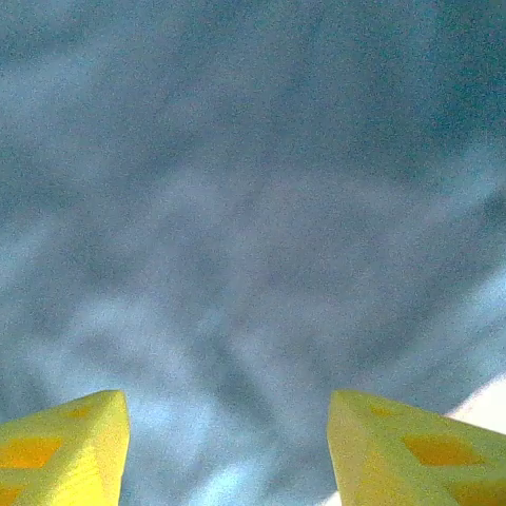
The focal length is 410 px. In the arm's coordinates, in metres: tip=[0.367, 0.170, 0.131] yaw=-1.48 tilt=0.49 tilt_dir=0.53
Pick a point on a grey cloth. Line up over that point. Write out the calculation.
Grey cloth: at (225, 211)
Going straight down, the gripper lands at: (277, 321)
Offset right in the picture ≈ -0.026 m
Offset up in the picture ≈ 0.057 m
Picture right, in the arm's axes = (cos(yaw), sin(yaw)) = (cos(-1.48), sin(-1.48)) = (0.091, -0.996)
Picture up, in the arm's axes = (-sin(yaw), cos(yaw)) = (0.996, 0.091)
Move = offset right * picture right + offset up * picture up = -0.026 * (0.091, -0.996) + 0.057 * (0.996, 0.091) = (0.054, 0.031) m
Target = tip + move = (0.367, 0.170) + (0.054, 0.031) = (0.421, 0.201) m
Length of the move = sqrt(0.054^2 + 0.031^2) = 0.062 m
Lined up before moving (within 0.02 m)? 0.062 >= 0.02, so no
